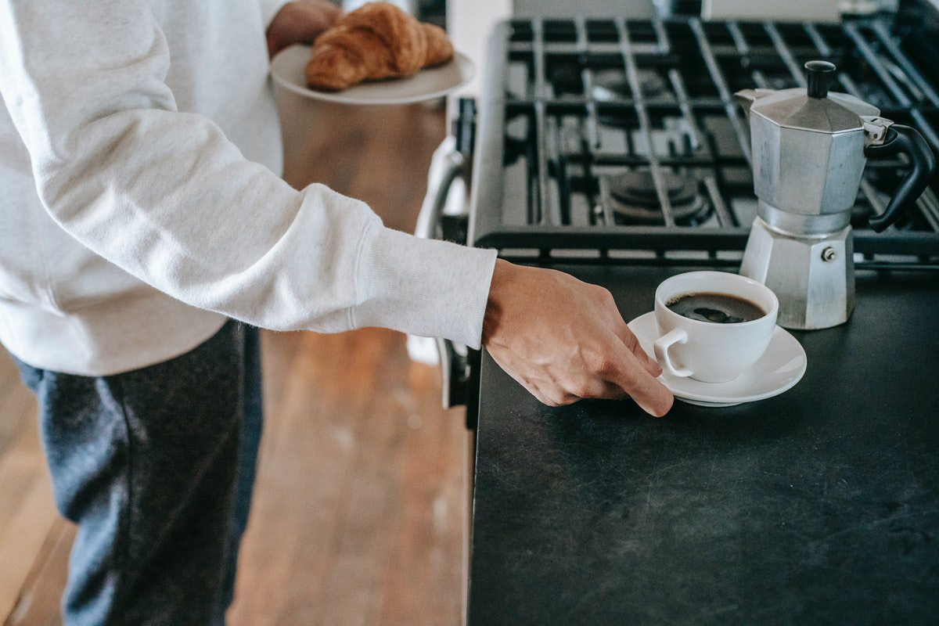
Query: Which would the camera see as farther away: the white plate at x=374, y=89 or the white coffee cup at x=710, y=336?
Result: white plate
Query: How long is it, the white plate at x=374, y=89, in centimeters? Just the number.
Result: 20.9
Query: Find the true width of the white coffee cup at x=710, y=336. Use centimeters. Just the number.
Result: 9.3
Query: how far the white coffee cup at x=710, y=336 from the white plate at x=374, y=89
Use centimeters. Just the number.
Result: 56.3
